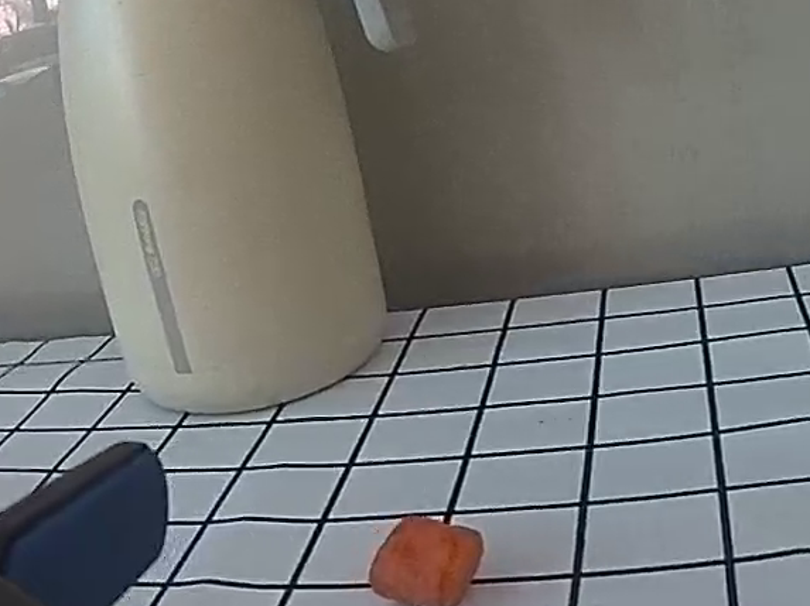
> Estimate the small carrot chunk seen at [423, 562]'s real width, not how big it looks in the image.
roughly 2.9 centimeters
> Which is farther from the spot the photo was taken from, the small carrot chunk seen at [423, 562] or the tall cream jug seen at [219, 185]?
the tall cream jug
